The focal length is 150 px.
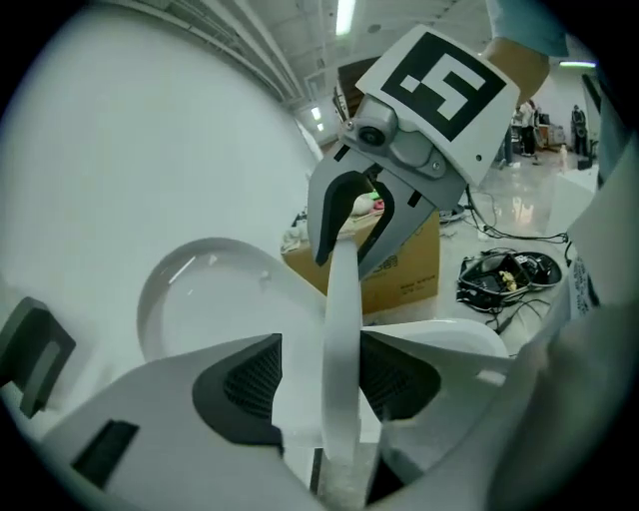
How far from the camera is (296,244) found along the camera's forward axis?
82.8 cm

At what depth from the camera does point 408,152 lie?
0.254 ft

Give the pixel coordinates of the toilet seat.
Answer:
(342, 300)

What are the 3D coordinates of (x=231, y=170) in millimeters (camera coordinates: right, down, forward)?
(-423, -416, 611)

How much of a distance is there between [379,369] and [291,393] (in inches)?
13.44

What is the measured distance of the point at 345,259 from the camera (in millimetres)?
117

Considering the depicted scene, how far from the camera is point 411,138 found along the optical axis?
0.236 feet

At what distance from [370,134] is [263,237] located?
0.704m

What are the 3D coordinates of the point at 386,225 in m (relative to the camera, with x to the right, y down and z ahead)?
(0.052, -0.024, 0.109)

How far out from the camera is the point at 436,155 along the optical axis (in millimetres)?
71

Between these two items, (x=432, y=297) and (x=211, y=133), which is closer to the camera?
(x=211, y=133)

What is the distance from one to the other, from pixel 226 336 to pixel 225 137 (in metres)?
0.935

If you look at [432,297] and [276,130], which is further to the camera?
[276,130]

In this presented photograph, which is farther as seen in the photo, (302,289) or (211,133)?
(211,133)

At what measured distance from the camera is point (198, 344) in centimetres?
18.5

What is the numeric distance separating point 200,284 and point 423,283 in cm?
104.1

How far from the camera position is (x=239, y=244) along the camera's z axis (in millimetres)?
304

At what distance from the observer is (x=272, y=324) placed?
32.1 cm
